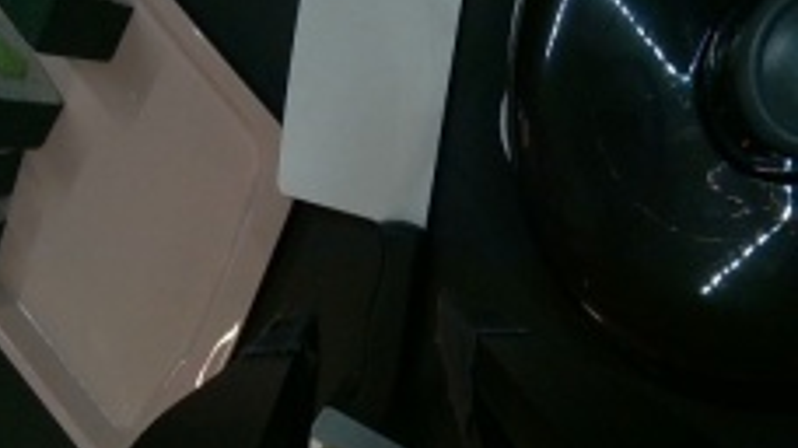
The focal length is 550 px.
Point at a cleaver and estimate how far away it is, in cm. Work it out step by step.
Position in the image: (383, 40)
Edges: (287, 96), (440, 120)
Span in the image = √((440 − 287)² + (120 − 96)²) = 155 px
True span ≈ 5.5 cm
Depth = focal length × true span / span in the image = 550 × 5.5 / 155 = 19.5 cm
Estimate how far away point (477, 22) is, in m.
0.174
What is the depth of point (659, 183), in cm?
13.2
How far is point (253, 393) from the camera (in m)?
0.099
